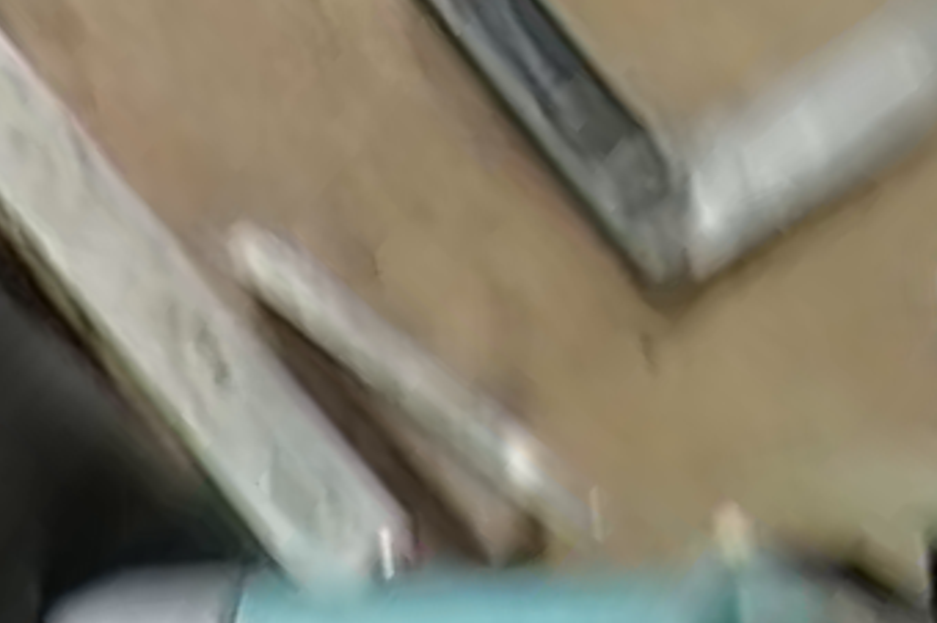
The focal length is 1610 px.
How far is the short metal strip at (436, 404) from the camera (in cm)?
63.1
